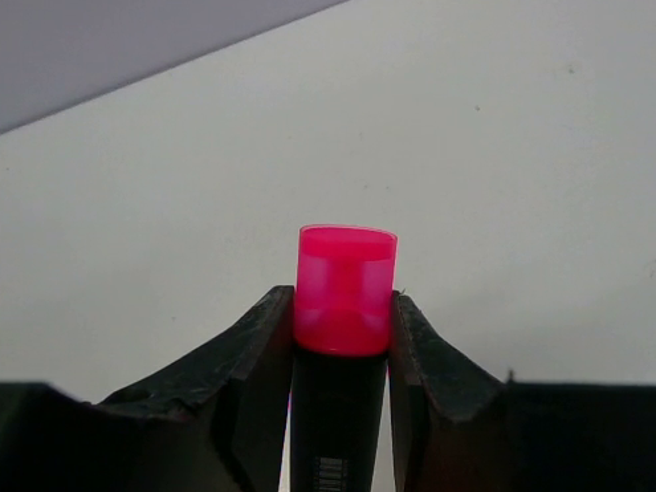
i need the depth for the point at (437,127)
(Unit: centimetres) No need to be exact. 39 cm
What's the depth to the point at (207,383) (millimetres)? 83 mm
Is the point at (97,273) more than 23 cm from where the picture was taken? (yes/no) Yes
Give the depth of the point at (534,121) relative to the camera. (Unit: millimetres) 381 mm
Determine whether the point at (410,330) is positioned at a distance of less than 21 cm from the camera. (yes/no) Yes
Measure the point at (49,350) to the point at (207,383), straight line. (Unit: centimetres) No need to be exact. 33 cm
